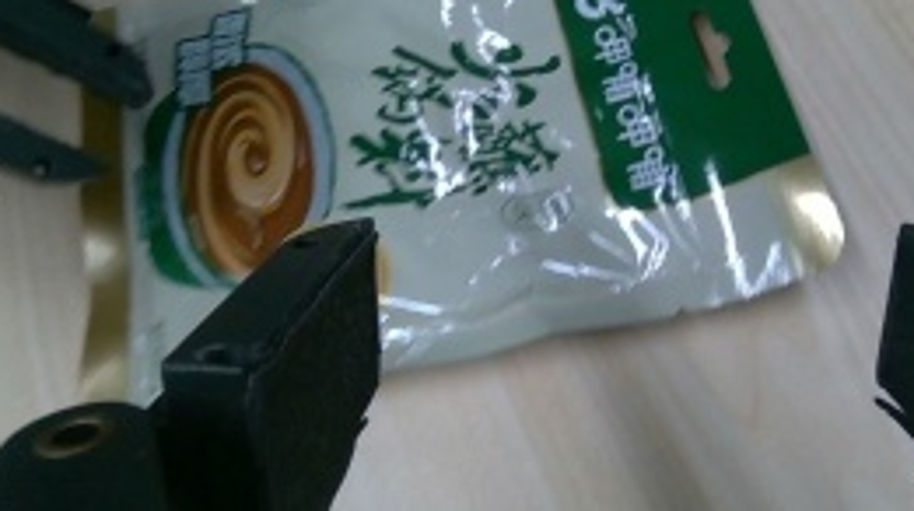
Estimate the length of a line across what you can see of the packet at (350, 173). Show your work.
Physical span ≈ 17.2 cm
Edge pixels: (126, 237), (767, 57)
Span in pixels = √((767 − 126)² + (237 − 57)²) = 666 px
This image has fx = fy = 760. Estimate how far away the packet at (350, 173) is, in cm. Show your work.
Distance from the camera = focal length × physical span / span in pixels = 760 × 17.2 / 666 = 19.6 cm
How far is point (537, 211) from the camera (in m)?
0.19
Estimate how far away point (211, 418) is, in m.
0.06
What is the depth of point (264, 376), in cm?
6.5
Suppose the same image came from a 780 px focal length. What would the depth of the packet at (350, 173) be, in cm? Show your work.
Distance from the camera = focal length × physical span / span in pixels = 780 × 17.2 / 666 = 20.1 cm
